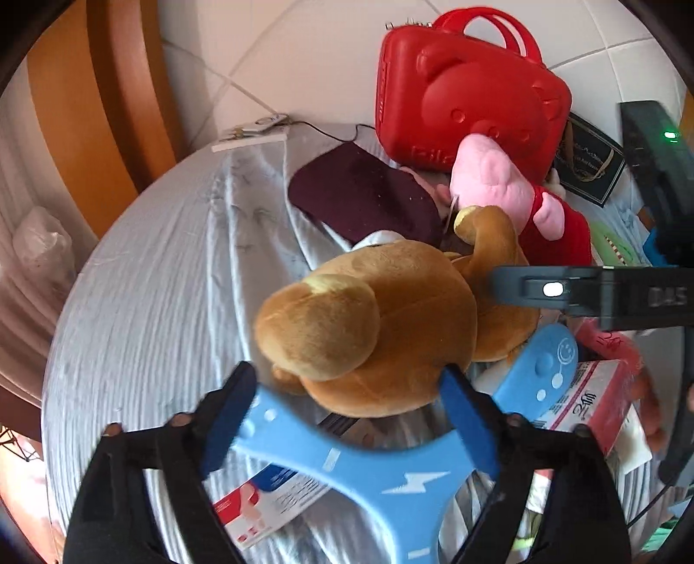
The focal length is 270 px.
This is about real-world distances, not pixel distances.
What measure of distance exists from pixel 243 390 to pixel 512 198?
27.0 centimetres

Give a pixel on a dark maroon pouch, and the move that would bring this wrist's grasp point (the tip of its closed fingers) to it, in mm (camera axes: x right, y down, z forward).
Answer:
(359, 195), offset (14, -134, 126)

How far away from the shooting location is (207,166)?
0.408 metres

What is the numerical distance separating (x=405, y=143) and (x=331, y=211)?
0.177 metres

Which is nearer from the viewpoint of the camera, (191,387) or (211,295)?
(191,387)

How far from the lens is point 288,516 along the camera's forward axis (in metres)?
0.137

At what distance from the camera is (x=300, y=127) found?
0.493m

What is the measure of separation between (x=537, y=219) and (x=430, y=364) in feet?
0.679

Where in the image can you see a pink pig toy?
[499,187]

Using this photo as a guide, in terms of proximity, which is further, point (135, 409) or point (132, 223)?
point (132, 223)

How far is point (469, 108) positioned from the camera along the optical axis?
0.261 m

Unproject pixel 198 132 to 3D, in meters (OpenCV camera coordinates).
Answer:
(-0.370, -0.404, 0.502)

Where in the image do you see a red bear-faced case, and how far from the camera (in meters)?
[468,86], 0.240 meters

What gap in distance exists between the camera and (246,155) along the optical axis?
0.421 m

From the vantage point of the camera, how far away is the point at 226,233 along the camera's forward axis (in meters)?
0.304

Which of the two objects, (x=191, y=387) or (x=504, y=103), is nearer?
(x=191, y=387)

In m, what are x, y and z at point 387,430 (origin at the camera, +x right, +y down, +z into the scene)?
(0.031, 0.102, 0.179)

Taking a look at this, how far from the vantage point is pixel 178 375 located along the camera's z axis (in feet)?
0.660

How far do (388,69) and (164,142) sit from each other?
0.493 metres

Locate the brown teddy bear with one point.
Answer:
(382, 321)

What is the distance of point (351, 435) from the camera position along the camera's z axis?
174 millimetres
